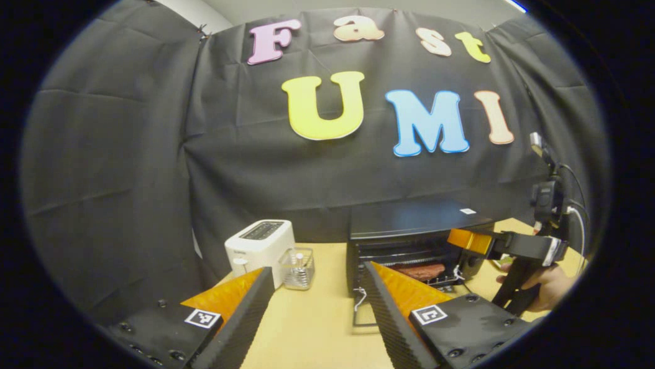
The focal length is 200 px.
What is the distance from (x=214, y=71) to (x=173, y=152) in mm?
570

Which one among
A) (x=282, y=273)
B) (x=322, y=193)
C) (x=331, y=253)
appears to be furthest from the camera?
(x=322, y=193)

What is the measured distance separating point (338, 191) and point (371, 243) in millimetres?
412

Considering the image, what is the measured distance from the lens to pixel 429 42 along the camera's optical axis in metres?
0.72

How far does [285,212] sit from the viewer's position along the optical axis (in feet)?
2.65

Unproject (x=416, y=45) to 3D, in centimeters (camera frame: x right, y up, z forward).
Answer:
(50.0, 82.3, 72.9)

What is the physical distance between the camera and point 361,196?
78.4 centimetres

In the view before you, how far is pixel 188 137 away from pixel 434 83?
3.949 feet

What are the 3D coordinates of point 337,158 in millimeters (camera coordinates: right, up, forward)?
(41, 114, 779)

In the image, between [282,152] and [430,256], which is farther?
[282,152]

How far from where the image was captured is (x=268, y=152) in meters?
0.78

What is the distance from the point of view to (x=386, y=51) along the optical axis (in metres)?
0.75

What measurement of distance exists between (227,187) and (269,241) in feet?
1.53

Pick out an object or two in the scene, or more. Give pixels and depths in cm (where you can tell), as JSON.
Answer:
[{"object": "white toaster", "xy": [259, 244], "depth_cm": 44.0}, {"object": "black electric oven", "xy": [411, 219], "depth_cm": 45.2}, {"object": "patty", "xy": [427, 271], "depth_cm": 38.3}, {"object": "small clear container", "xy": [297, 267]}]

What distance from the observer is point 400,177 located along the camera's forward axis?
0.76 metres

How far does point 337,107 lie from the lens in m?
0.77

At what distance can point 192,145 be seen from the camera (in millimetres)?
739

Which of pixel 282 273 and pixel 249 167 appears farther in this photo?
pixel 249 167
